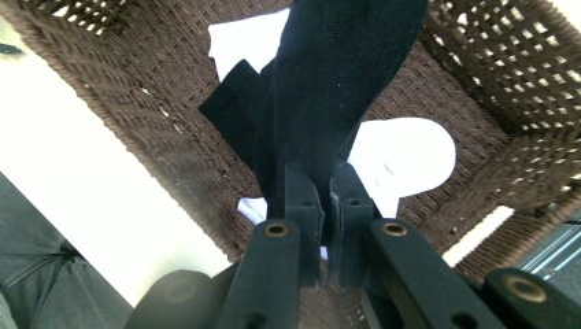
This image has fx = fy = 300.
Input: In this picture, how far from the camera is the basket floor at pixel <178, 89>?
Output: 30.8 cm
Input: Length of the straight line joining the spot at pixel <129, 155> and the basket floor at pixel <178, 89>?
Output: 9.2 cm
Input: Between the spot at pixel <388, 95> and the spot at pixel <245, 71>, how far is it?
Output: 14.4 cm
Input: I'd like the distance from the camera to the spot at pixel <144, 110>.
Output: 26.2 cm
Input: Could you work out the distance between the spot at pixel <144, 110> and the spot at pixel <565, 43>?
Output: 32.1 cm
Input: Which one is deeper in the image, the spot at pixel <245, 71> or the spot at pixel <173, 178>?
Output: the spot at pixel <245, 71>
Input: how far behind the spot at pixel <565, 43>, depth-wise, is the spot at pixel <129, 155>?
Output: 12.6 cm
